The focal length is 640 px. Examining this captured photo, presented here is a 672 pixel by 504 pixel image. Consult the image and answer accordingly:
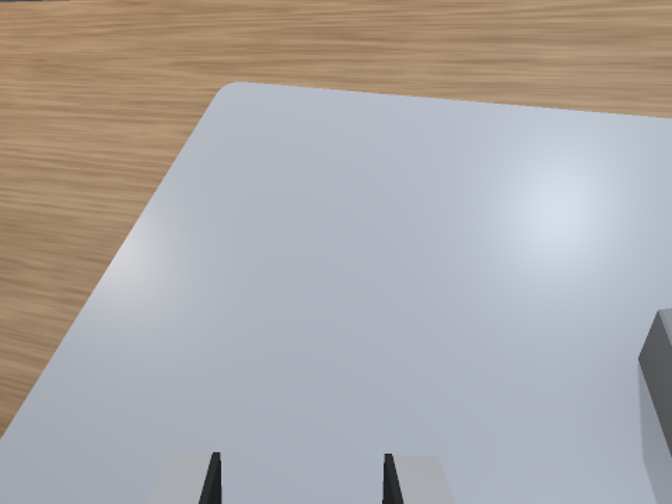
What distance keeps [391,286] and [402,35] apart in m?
0.240

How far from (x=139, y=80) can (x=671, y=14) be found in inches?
16.80

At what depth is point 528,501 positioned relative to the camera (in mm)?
306

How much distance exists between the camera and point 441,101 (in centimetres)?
47.0

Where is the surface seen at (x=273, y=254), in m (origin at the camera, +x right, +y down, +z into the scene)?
(-0.041, 0.001, 0.419)

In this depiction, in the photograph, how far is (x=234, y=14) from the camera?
592mm

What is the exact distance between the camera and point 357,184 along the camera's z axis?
44.0 cm

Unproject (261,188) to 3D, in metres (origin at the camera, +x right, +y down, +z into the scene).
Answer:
(-0.054, -0.046, 0.455)

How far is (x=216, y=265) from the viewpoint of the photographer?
1.388 ft

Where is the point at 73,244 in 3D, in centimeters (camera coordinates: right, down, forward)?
(-19.4, -0.6, 46.3)

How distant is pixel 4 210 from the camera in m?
0.499

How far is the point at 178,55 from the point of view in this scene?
1.879ft

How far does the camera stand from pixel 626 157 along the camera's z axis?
409mm

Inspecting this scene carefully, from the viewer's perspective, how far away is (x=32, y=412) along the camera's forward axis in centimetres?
38.5
